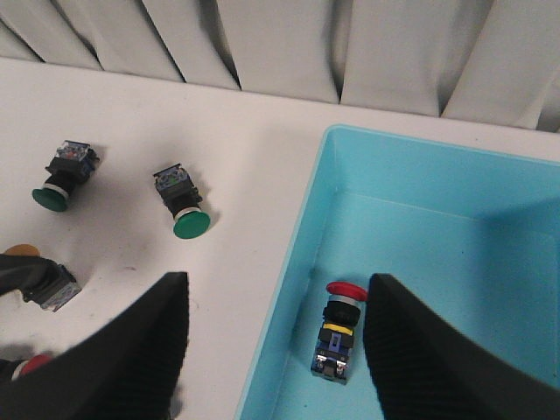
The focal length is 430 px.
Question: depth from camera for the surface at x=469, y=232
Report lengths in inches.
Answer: 16.7 inches

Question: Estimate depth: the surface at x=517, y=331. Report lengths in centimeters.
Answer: 37.6 centimeters

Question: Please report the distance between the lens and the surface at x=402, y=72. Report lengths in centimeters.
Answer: 43.8 centimeters

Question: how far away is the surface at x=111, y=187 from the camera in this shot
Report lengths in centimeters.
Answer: 49.7 centimeters

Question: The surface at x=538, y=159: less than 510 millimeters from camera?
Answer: yes

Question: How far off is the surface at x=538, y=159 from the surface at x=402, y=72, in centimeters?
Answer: 15.8 centimeters

